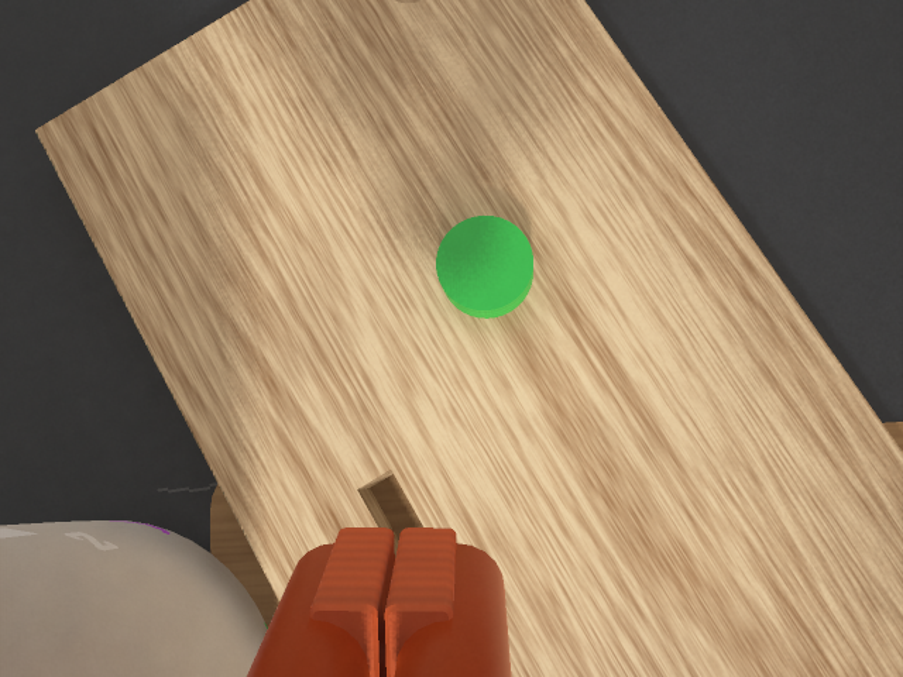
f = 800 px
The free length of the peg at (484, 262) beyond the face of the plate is 0.010 metres.
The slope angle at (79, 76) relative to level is 0 degrees.
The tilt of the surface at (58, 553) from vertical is 1 degree.
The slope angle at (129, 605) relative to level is 89 degrees.
